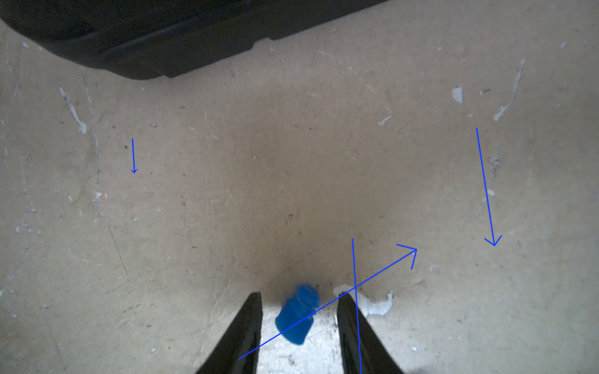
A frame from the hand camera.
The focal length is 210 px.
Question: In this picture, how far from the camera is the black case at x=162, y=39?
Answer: Around 75 mm.

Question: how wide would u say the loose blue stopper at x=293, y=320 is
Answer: Around 15 mm.

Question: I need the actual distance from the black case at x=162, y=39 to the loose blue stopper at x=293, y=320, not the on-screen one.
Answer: Around 118 mm.

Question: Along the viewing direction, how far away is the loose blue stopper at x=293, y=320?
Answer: Around 96 mm.

